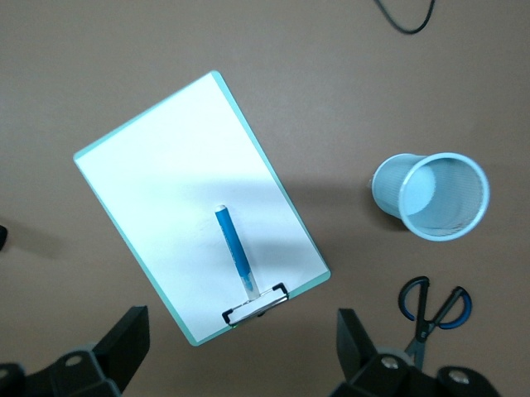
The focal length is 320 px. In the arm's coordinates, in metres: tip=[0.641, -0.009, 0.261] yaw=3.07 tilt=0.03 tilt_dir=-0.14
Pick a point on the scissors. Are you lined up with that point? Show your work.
Scissors: pixel (423, 324)
Spot straight below the gripper: (262, 222)
Error right in the picture ~ 0.218 m
Error up in the picture ~ -0.145 m
Picture right, in the arm's axes = (cos(yaw), sin(yaw)) = (cos(3.07), sin(3.07)) = (-0.997, 0.072)
Picture up, in the arm's axes = (-sin(yaw), cos(yaw)) = (-0.072, -0.997)
Move = error right * picture right + error up * picture up = 0.218 * (-0.997, 0.072) + (-0.145) * (-0.072, -0.997) = (-0.207, 0.160) m
New position = tip + move = (0.641, -0.009) + (-0.207, 0.160) = (0.434, 0.151) m
Length of the move = sqrt((-0.207)**2 + 0.160**2) = 0.262 m
Lined up (within 0.02 m)? 0.262 >= 0.02, so no
